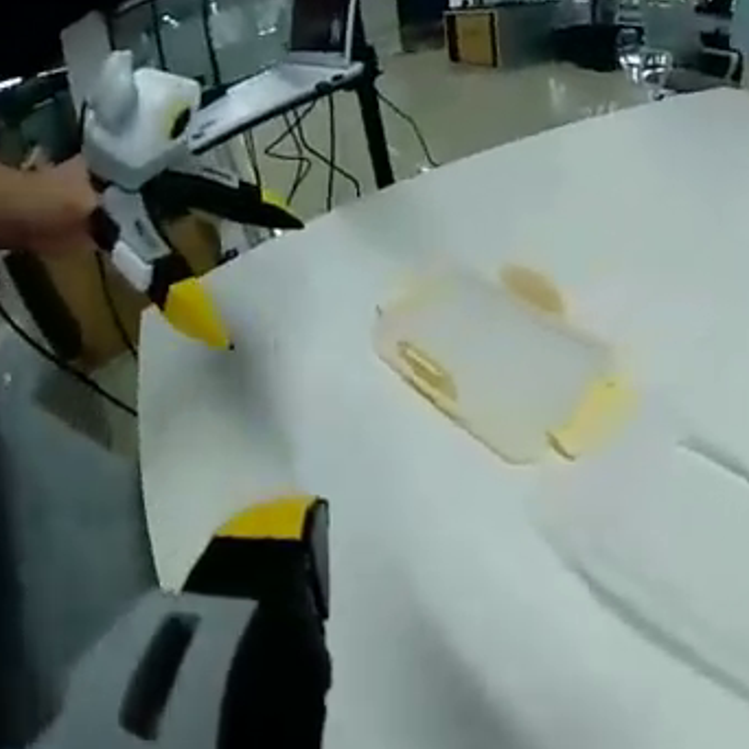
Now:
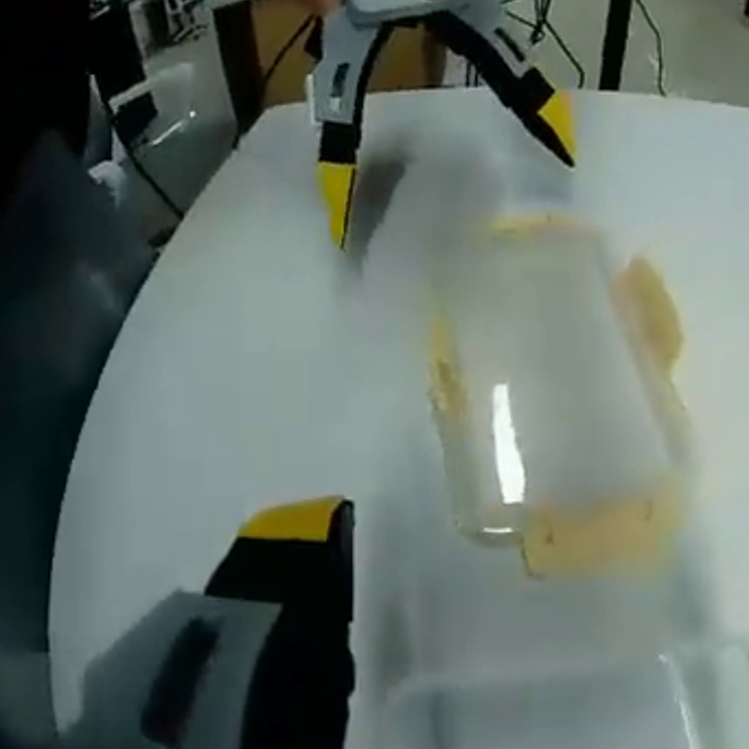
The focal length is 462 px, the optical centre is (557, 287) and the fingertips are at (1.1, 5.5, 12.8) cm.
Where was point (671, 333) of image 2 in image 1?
[558, 291]
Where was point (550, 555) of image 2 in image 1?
[573, 439]
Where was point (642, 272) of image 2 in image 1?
[515, 273]
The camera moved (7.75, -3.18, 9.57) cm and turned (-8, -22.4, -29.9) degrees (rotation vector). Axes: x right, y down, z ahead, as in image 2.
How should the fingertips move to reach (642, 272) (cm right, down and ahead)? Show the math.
In image 1: (515, 273)
Lens distortion: small
With the camera's turn undone = (515, 273) rotated by (8, 22.4, 29.9) degrees = (724, 236)
Disparity in x = 724 - 642 = 82 px
Pixels from centre = 724 - 557 = 167 px
Depth = (focal length * move right - pixels from centre * move ahead) / disparity = (462 * 7.75 - 167 * 9.57) / 82 = (3580.5 - 1598.19) / 82 = 1982.31 / 82 = 24.2 cm
Right of the camera = (x - centre x) * depth / focal length = (642 - 557) * 24.2 / 462 = 4.5 cm
Down from the camera = (y - centre y) * depth / focal length = (272 - 287) * 24.2 / 462 = -0.8 cm
From the fingertips = (right, down, depth) - fingertips = (4.5, -0.8, 24.2) - (1.1, 5.5, 12.8) = (3.4, -6.3, 11.4) cm
Is that point where the fingertips would close? no
